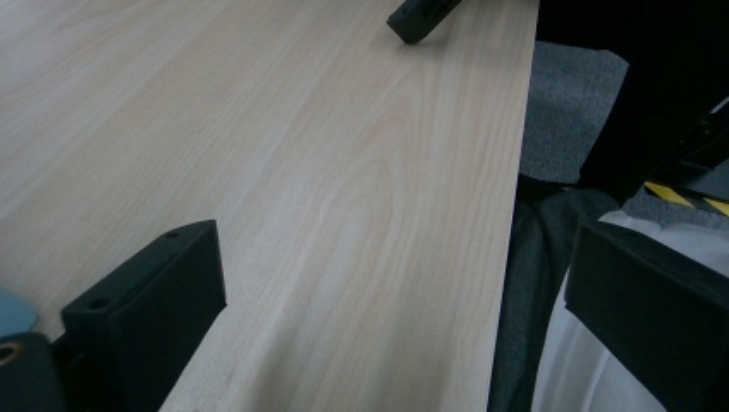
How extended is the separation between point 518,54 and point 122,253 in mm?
235

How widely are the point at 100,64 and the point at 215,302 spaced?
18.1cm

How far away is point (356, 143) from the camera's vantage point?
17.9cm

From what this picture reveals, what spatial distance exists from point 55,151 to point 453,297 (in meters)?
0.180

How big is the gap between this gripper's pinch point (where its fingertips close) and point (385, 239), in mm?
39

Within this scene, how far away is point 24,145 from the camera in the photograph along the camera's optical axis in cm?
16.3

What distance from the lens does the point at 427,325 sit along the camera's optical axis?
0.134 meters

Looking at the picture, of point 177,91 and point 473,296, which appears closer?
point 473,296

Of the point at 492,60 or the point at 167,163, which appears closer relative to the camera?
the point at 167,163

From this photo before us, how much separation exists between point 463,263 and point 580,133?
1.276 metres

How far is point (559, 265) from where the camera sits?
26.2 centimetres

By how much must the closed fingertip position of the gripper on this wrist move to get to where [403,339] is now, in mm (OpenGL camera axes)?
(4, -39, -17)

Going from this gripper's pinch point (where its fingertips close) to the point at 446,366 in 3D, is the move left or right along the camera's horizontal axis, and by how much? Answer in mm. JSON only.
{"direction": "right", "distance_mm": 18}

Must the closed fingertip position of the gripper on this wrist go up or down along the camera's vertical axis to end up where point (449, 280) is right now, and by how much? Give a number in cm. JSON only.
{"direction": "down", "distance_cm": 2.1}

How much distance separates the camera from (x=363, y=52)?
0.717 feet

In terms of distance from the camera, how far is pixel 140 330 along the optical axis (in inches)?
2.42

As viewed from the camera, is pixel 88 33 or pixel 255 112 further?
pixel 88 33

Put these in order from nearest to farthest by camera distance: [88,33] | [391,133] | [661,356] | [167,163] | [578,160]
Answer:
1. [661,356]
2. [167,163]
3. [391,133]
4. [88,33]
5. [578,160]

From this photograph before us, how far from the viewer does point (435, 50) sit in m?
0.225

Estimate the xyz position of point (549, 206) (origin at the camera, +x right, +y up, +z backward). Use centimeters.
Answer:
(15.1, 0.0, -30.3)

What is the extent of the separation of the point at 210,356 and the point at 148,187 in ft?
0.255

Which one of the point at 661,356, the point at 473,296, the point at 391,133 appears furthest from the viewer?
the point at 391,133

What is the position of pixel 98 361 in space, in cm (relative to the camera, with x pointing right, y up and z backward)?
(-4.1, -2.4, -5.7)

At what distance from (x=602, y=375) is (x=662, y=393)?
15.1 centimetres

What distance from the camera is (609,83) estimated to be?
4.471 feet

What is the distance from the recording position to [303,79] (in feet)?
0.660

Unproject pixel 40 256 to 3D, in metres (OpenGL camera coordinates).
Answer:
(-0.120, -0.019, -0.137)
